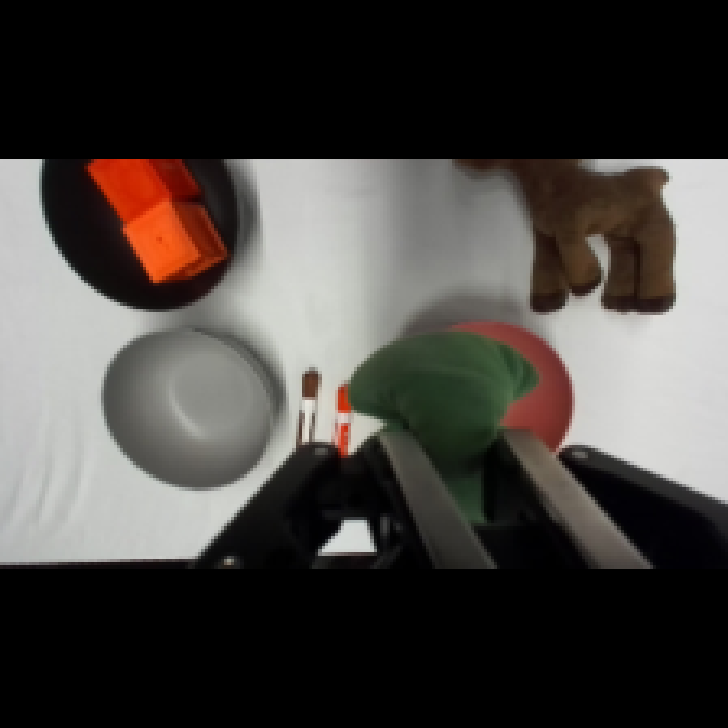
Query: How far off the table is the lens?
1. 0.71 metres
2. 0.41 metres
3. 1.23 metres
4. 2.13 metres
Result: 2. 0.41 metres
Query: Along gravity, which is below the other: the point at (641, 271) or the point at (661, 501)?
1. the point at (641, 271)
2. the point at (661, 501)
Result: 1. the point at (641, 271)
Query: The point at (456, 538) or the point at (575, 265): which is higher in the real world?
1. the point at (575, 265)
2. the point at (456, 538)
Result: 2. the point at (456, 538)
